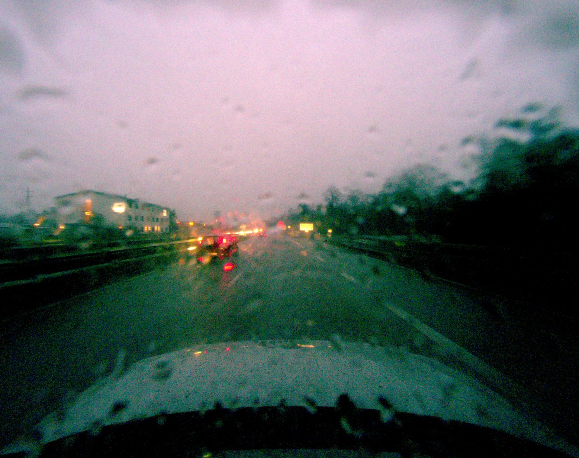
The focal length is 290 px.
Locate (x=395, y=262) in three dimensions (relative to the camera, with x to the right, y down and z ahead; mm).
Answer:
(5408, 1705, 15262)

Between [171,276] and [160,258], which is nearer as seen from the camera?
[171,276]

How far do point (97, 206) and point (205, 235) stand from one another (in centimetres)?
6752

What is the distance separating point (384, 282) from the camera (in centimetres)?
874

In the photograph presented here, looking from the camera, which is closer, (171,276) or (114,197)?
(171,276)

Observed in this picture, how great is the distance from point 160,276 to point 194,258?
8.40 feet

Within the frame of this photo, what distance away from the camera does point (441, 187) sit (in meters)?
37.0

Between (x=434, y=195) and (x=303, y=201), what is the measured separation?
33.0 metres

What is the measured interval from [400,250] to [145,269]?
12429mm

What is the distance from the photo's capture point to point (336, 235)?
7171 centimetres

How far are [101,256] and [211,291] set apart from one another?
17.3ft

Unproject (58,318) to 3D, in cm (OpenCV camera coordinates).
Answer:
(-429, 164, 527)

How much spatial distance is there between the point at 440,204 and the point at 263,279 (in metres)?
20.9

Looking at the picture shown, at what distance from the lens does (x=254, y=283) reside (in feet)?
27.8

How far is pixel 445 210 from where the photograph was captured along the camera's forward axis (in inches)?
999

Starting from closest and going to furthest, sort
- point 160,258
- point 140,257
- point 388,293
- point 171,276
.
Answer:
point 388,293
point 171,276
point 140,257
point 160,258

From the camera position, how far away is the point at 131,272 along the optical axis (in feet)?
36.5

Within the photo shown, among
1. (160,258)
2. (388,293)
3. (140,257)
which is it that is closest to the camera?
(388,293)

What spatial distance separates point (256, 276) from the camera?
980 cm

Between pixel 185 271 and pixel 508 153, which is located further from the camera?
pixel 508 153

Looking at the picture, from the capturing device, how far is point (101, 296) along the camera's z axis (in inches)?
270

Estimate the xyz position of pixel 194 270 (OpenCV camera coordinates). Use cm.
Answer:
(-404, 173, 1235)

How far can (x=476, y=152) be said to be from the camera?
3434 cm
